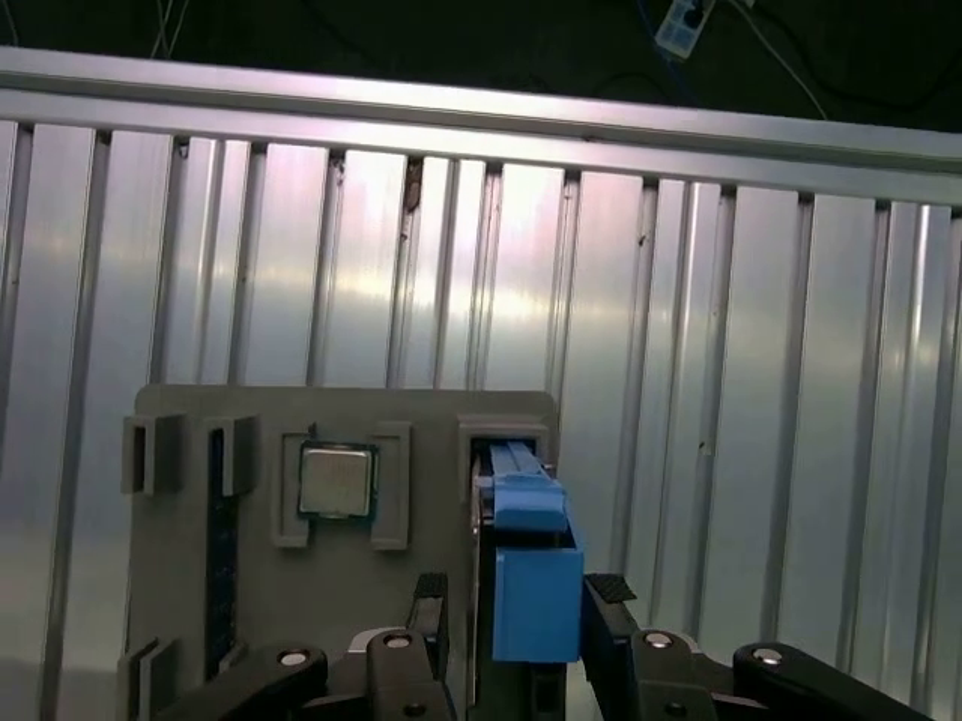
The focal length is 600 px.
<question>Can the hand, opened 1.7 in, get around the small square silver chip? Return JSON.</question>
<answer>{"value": true}</answer>
